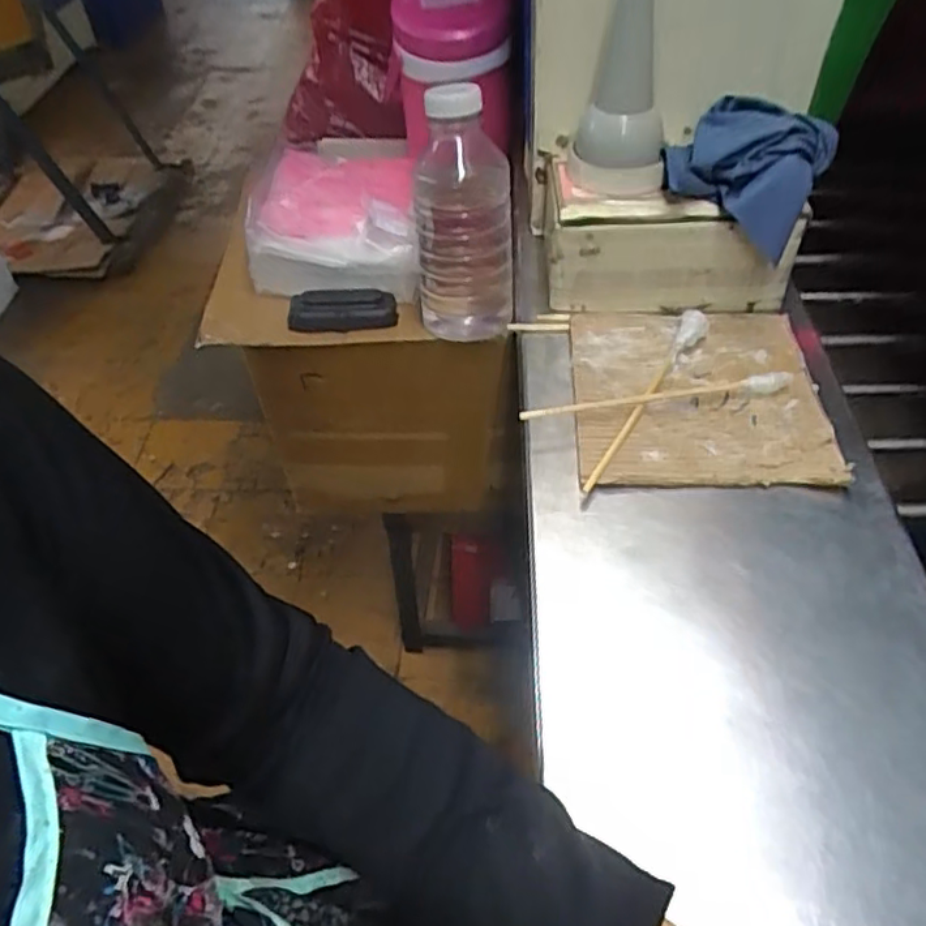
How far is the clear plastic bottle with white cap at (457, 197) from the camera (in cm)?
69.4
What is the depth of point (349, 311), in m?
0.74
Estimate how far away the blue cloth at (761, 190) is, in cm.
57.0
